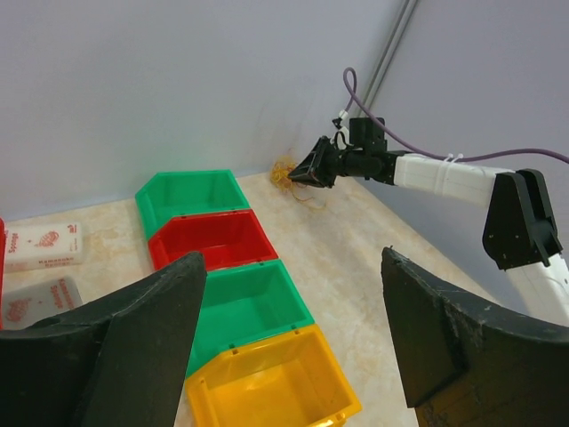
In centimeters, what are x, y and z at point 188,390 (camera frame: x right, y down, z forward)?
(-12.1, 21.1, 41.2)

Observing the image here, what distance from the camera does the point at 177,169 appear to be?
2.372 ft

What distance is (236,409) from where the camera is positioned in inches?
17.34

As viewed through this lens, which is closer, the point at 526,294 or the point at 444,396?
the point at 444,396

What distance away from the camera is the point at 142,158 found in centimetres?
65.7

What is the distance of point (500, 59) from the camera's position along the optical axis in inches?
27.47

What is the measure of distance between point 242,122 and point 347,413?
0.58 meters

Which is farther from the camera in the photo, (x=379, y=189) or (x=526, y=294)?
(x=379, y=189)

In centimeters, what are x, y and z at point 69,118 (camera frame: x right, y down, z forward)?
(-34.0, -14.8, 53.3)

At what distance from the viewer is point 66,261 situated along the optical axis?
525 millimetres

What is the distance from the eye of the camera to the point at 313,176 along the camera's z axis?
2.466 ft

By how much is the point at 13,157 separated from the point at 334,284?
1.852 ft

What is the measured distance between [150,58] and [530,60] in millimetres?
697

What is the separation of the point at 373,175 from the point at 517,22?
412mm

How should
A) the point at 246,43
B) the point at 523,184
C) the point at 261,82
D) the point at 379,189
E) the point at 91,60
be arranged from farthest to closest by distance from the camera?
the point at 379,189, the point at 261,82, the point at 246,43, the point at 91,60, the point at 523,184

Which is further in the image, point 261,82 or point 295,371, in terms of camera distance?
point 261,82

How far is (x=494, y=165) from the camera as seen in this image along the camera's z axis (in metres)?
0.75

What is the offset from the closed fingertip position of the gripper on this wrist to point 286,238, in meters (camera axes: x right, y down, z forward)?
(-0.006, 0.032, 0.567)

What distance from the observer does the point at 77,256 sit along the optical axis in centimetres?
53.0

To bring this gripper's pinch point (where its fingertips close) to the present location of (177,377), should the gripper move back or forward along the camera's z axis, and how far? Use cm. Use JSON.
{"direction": "back", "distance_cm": 3.5}

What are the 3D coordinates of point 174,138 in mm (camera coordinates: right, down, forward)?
(-222, -146, 671)

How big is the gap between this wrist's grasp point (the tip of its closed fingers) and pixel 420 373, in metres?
0.07

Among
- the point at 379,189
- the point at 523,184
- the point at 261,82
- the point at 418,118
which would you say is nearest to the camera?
the point at 523,184

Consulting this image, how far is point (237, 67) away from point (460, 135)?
1.705 feet

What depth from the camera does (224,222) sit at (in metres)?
0.61

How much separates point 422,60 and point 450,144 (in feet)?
0.69

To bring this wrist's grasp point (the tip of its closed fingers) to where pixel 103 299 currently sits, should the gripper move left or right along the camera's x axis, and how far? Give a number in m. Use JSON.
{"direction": "left", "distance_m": 0.051}
